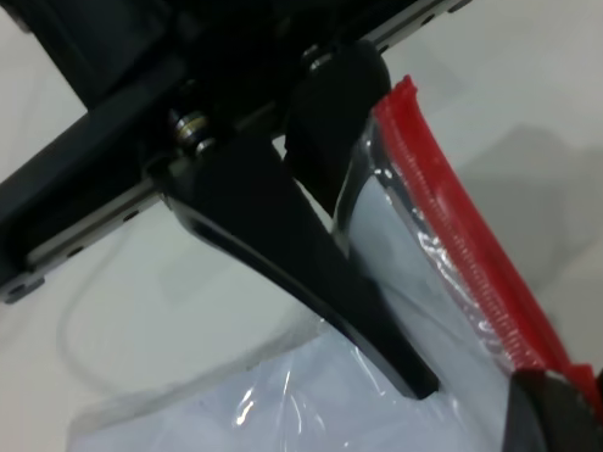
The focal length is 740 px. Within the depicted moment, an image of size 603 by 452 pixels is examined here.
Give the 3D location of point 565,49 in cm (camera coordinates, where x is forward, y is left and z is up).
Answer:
(24.2, -8.5, 5.7)

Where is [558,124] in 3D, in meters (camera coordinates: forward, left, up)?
(0.228, -0.078, 0.031)

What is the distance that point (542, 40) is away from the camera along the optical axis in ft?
0.81

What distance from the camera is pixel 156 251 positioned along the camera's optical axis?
0.27 meters

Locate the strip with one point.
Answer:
(461, 228)

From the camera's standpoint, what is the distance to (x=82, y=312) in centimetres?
26.9

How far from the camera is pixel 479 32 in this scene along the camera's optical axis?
0.864 feet

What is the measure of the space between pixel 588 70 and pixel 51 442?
20.9cm

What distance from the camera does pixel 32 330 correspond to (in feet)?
0.90

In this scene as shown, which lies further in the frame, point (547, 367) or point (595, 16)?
point (595, 16)

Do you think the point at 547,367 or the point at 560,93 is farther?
the point at 560,93

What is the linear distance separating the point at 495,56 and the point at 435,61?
0.070 feet

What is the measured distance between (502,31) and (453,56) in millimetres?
18

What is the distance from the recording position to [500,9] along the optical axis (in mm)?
265

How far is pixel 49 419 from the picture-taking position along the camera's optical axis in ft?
0.82

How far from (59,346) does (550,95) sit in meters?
0.19

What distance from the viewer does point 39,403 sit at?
25.4 centimetres
